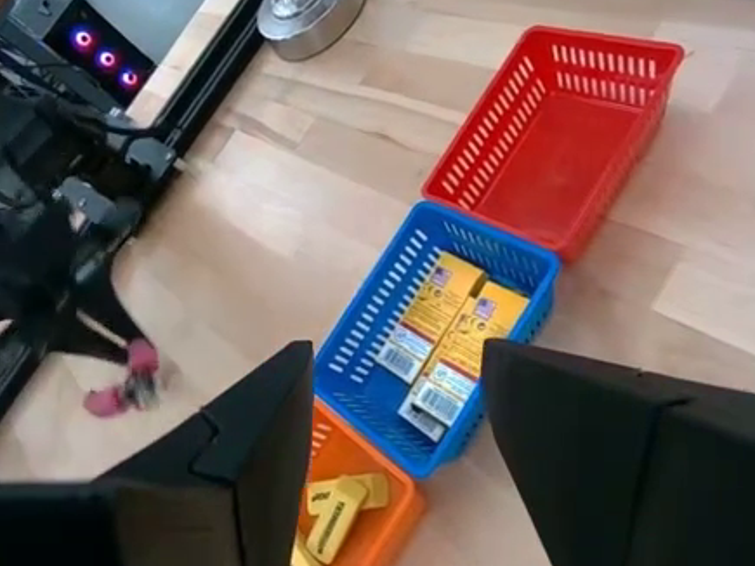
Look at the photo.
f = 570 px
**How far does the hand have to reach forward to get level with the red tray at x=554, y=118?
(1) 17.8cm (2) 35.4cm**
(2)

